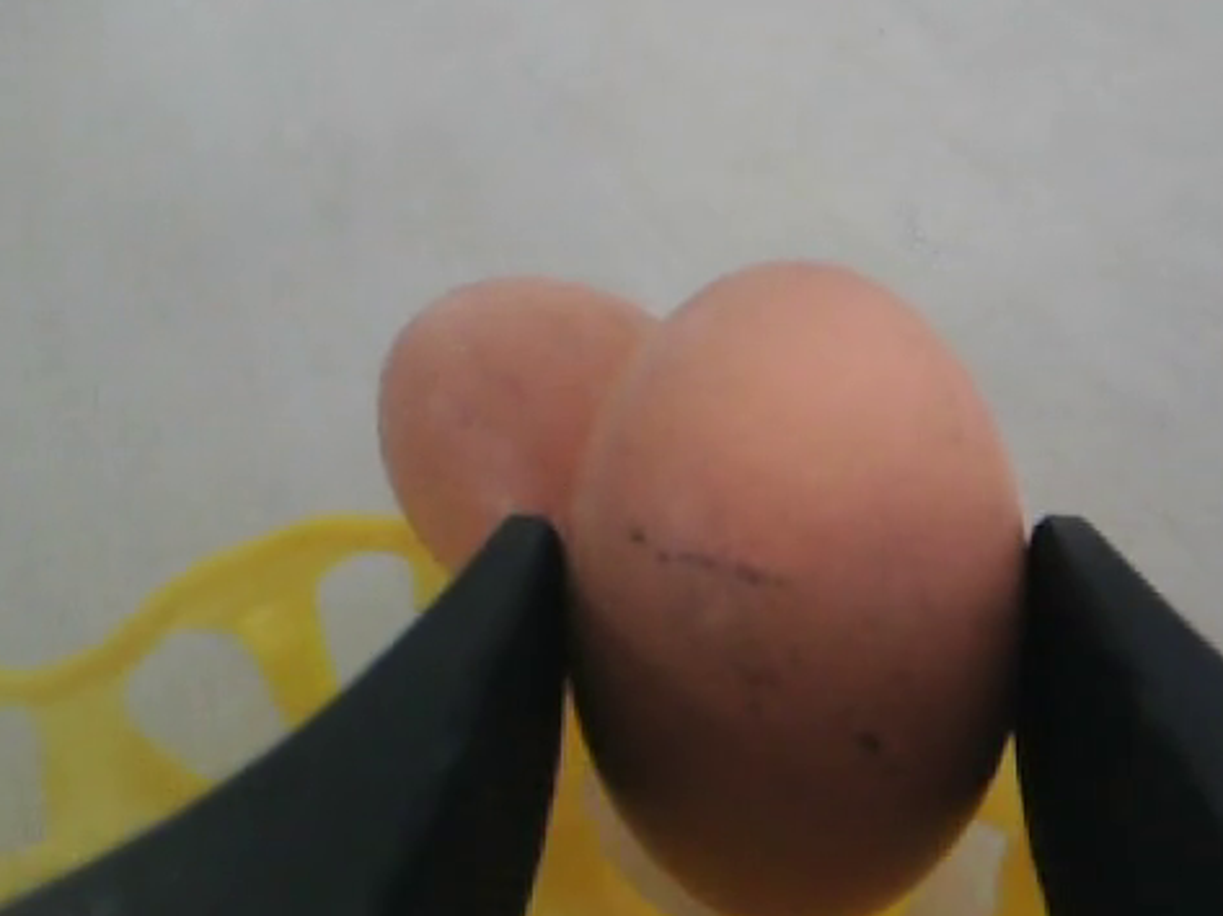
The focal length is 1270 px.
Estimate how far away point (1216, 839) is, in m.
0.072
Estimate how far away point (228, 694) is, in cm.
20.4
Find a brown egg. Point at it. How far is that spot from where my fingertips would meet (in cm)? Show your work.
Where the fingertips would meet: pixel (797, 610), depth ~ 12.0 cm
Brown egg: pixel (797, 544), depth ~ 9.8 cm
Ahead = object depth - fingertip depth = 9.8 - 12.0 = -2.2 cm
Right of the fingertips ~ 0.0 cm
Down from the fingertips ~ -1.1 cm
Total distance = sqrt(ahead**2 + right**2 + down**2) = sqrt((-2.2)**2 + 0.0**2 + (-1.1)**2) = 2.5 cm
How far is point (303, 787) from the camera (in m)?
0.075
